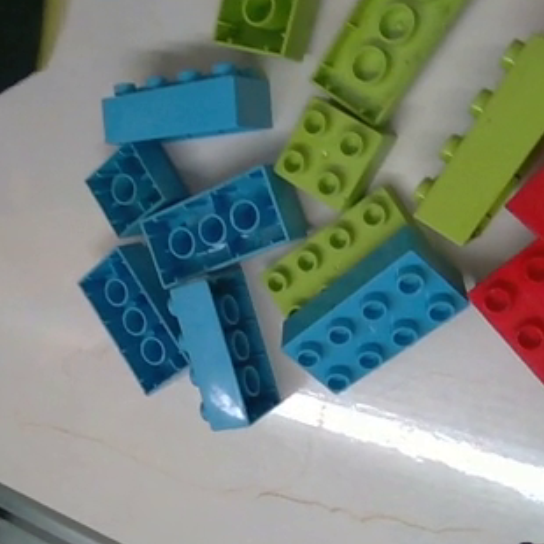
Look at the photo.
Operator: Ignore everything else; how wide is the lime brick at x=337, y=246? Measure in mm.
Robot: 18 millimeters
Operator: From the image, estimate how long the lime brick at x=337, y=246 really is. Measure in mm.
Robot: 61 millimeters
